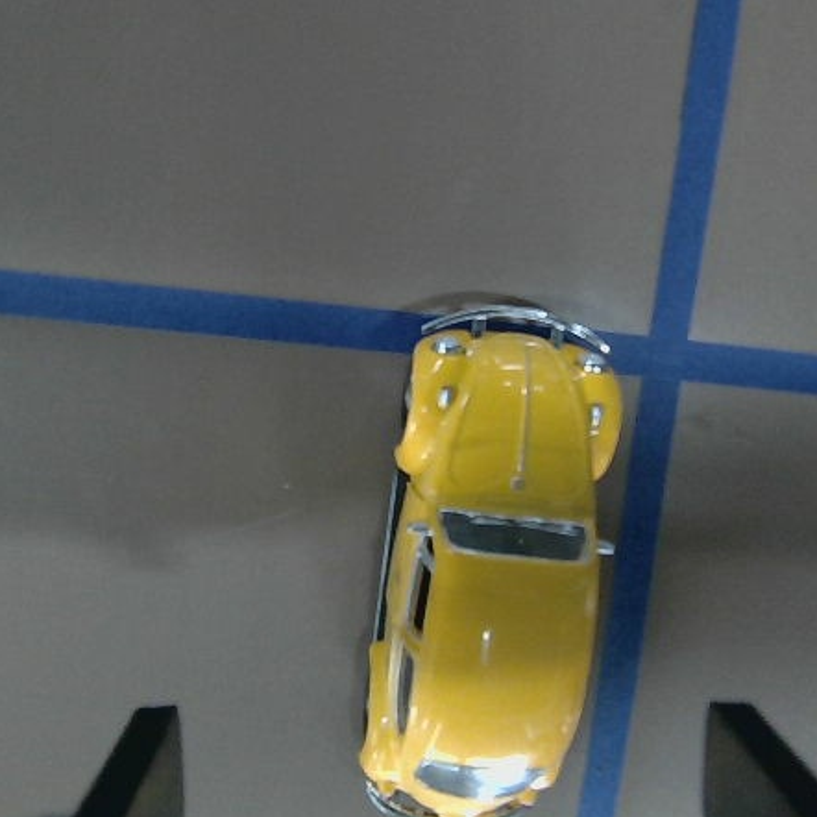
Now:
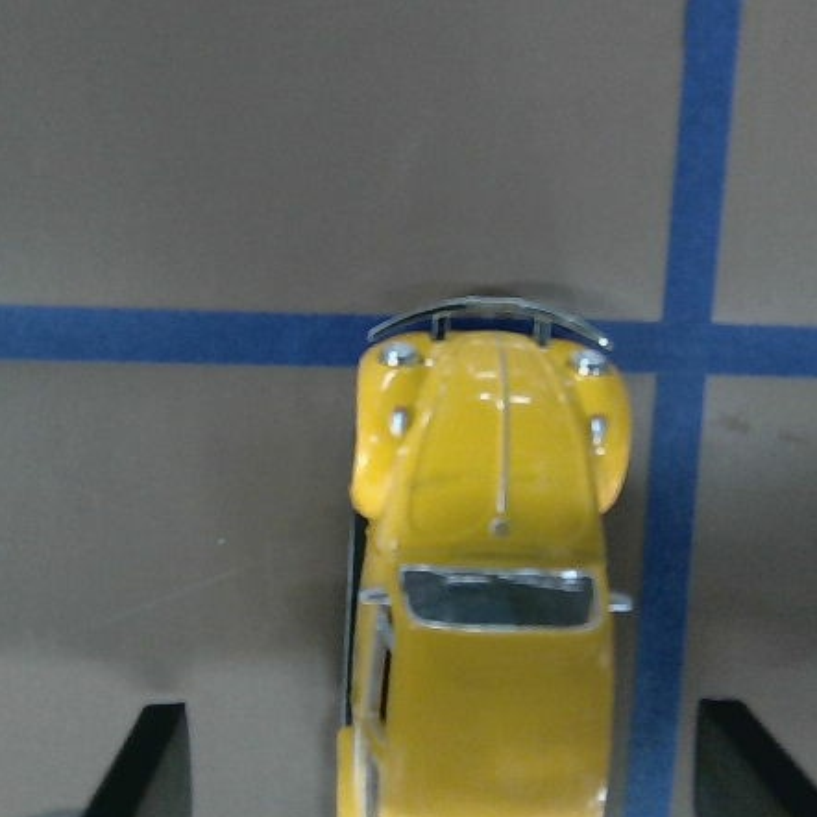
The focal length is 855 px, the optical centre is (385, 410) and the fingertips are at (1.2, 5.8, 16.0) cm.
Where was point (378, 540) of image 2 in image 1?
[421, 488]
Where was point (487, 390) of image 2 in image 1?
[514, 379]
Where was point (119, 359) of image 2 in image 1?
[218, 333]
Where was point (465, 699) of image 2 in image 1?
[486, 609]
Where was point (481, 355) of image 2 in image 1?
[510, 351]
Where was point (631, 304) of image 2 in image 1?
[626, 320]
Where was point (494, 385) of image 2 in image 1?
[520, 375]
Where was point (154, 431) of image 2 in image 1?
[240, 393]
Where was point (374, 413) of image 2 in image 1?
[425, 389]
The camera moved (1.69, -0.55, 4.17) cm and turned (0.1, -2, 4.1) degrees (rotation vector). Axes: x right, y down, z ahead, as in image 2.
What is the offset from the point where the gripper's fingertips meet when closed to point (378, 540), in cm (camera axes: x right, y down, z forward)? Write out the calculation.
Match in image 1: (421, 488)
Lens distortion: small
Without the rotation = (421, 488) rotated by (-0.1, 2, -4.1) degrees = (456, 486)
Shift in x = 456 - 378 = 78 px
Pixels from centre = 456 - 385 = 71 px
Depth = (focal length * move right - pixels from centre * move ahead) / shift = (855 * 1.69 - 71 * 4.17) / 78 = (1444.95 - 296.07) / 78 = 1148.88 / 78 = 14.7 cm
Right of the camera = (x - centre x) * depth / focal length = (378 - 385) * 14.7 / 855 = -0.1 cm
Down from the camera = (y - centre y) * depth / focal length = (540 - 410) * 14.7 / 855 = 2.2 cm
From the fingertips = (right, down, depth) - fingertips = (-0.1, 2.2, 14.7) - (1.2, 5.8, 16.0) = (-1.3, -3.6, -1.3) cm
Is that point where the fingertips would close? no
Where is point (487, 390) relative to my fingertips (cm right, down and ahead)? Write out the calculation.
Match in image 1: (514, 379)
Lens distortion: small
Without the rotation = (514, 379) rotated by (-0.1, 2, -4.1) degrees = (542, 370)
Shift in x = 542 - 487 = 55 px
Pixels from centre = 542 - 385 = 157 px
Depth = (focal length * move right - pixels from centre * move ahead) / shift = (855 * 1.69 - 157 * 4.17) / 55 = (1444.95 - 654.69) / 55 = 790.26 / 55 = 14.4 cm
Right of the camera = (x - centre x) * depth / focal length = (487 - 385) * 14.4 / 855 = 1.7 cm
Down from the camera = (y - centre y) * depth / focal length = (390 - 410) * 14.4 / 855 = -0.3 cm
From the fingertips = (right, down, depth) - fingertips = (1.7, -0.3, 14.4) - (1.2, 5.8, 16.0) = (0.5, -6.1, -1.6) cm
Is that point where the fingertips would close? no
